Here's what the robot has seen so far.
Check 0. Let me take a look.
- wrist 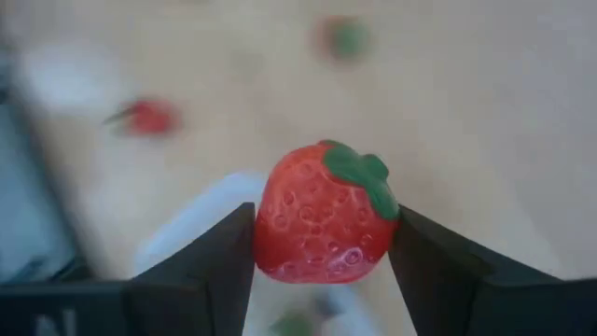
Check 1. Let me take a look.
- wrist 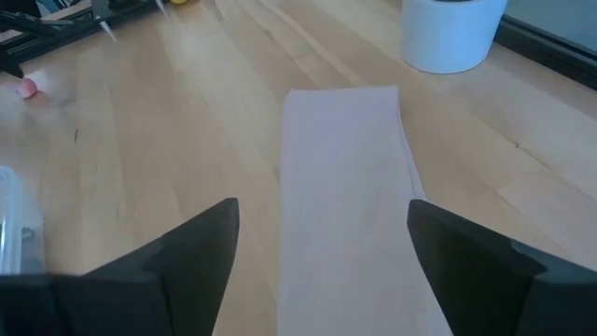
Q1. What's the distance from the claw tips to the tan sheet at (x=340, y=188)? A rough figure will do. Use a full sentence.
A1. The Euclidean distance from the gripper fingertips to the tan sheet at (x=340, y=188) is 15 cm.

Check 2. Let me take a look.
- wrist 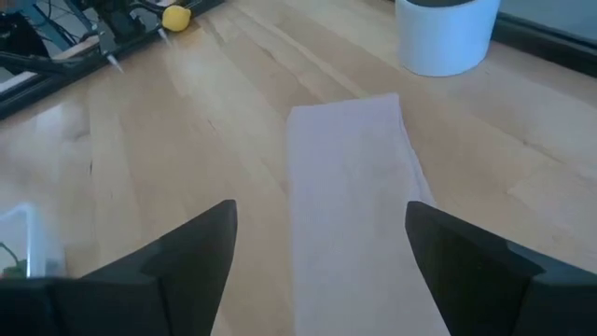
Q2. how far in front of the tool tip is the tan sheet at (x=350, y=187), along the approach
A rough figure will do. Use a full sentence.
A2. Only counting the approach direction, the tan sheet at (x=350, y=187) is forward of the fingertip plane by 14 cm.

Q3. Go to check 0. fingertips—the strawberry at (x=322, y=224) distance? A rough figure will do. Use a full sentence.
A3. The separation between the fingertips and the strawberry at (x=322, y=224) measures 3 cm.

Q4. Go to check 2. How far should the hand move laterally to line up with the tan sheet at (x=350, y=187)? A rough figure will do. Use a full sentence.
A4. The horizontal offset in the image from the tool tip to the tan sheet at (x=350, y=187) is 3 cm right.

